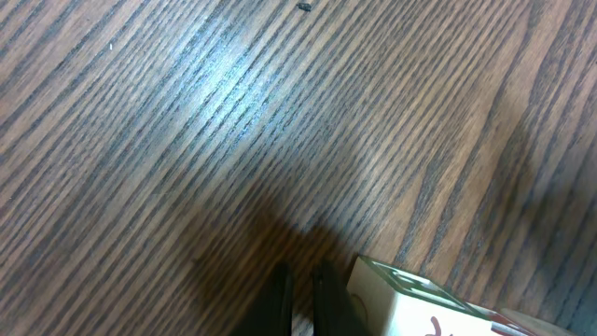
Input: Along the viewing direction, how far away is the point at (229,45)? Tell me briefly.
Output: Somewhere near 0.099 m.
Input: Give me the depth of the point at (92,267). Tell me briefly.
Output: Approximately 0.094 m.
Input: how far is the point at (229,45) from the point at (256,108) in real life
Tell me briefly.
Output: Best guess: 0.023 m.
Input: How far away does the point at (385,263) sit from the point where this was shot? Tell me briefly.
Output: 0.106 m from the camera.
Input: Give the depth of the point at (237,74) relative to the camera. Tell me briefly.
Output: 0.100 m or so.
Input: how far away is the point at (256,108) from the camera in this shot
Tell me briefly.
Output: Approximately 0.100 m.
